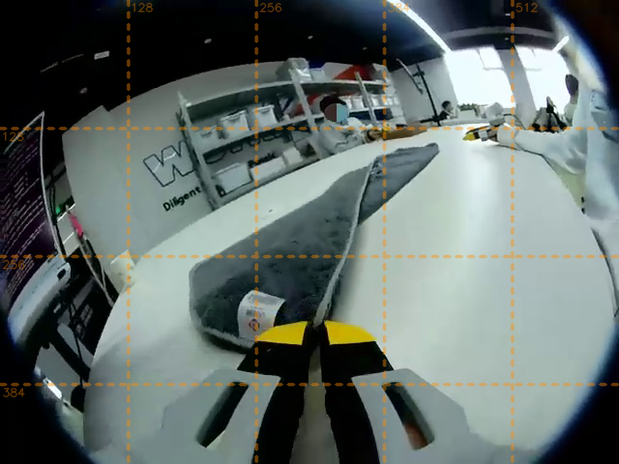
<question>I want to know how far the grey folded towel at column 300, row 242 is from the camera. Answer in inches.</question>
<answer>9.9</answer>
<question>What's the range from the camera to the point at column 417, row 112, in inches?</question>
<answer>192.0</answer>
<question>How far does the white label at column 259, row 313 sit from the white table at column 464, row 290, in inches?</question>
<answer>5.9</answer>
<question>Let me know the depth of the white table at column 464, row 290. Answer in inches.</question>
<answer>4.4</answer>
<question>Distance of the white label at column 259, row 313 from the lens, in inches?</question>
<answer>5.5</answer>
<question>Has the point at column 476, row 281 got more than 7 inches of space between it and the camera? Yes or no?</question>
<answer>No</answer>
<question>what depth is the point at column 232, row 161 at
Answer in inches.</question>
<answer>98.8</answer>
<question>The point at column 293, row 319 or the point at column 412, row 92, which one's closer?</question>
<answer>point at column 293, row 319</answer>
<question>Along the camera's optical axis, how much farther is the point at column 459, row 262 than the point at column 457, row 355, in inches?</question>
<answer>2.4</answer>
